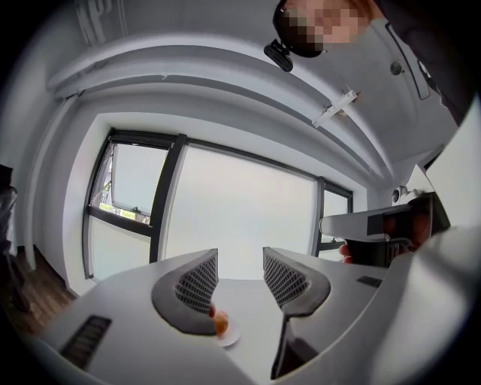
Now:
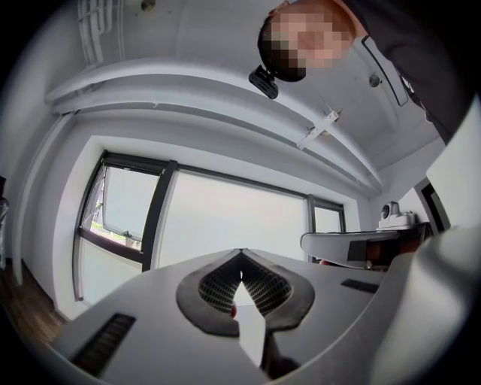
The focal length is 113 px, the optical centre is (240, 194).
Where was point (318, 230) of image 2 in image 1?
[326, 214]
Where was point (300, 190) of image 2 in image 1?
[311, 171]
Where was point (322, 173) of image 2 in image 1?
[336, 156]
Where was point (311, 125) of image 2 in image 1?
[328, 102]
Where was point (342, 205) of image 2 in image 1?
[351, 192]
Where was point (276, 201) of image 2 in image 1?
[287, 180]
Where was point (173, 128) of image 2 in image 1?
[183, 100]
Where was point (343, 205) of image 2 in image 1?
[353, 192]
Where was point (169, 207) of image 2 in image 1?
[178, 182]
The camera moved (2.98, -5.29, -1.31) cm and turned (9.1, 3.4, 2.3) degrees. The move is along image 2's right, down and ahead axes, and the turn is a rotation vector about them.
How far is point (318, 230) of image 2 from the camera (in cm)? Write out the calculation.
Match in image 1: (326, 214)
Lens distortion: too large to triangulate
Depth ≈ 130.7 cm
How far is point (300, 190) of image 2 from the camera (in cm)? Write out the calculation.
Match in image 1: (311, 171)
Lens distortion: too large to triangulate
Depth ≈ 127.0 cm
